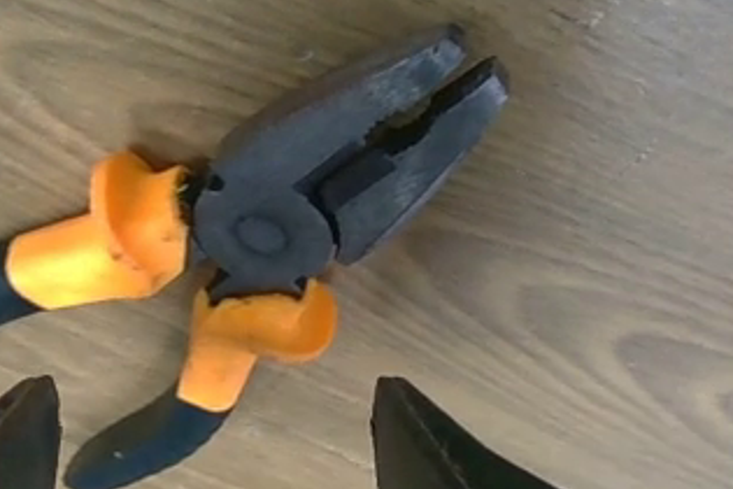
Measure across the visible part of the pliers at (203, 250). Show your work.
Actual size ≈ 4.0 cm
Edges: (137, 154), (278, 359)
Size in pixels = √((278 - 137)² + (359 - 154)²) = 249 px
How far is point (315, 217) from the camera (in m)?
0.128
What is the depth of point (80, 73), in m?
0.133
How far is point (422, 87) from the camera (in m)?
0.110
